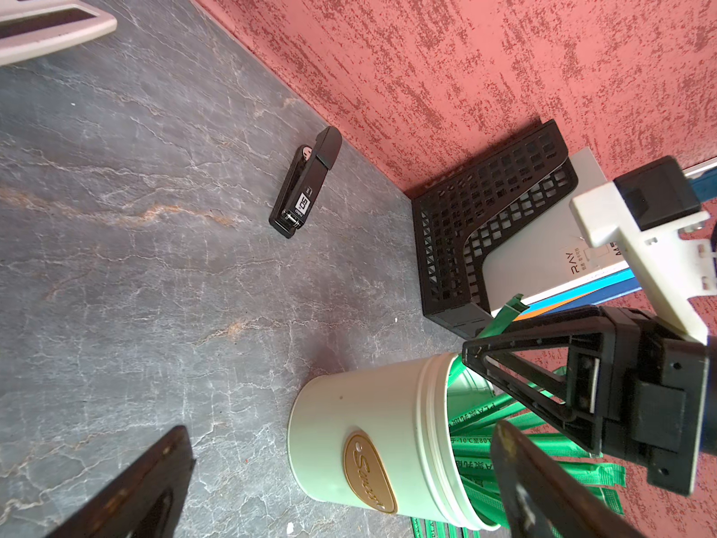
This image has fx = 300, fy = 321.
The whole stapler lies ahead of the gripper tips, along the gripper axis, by 28 cm.
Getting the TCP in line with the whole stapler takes 4 cm left and 1 cm up.
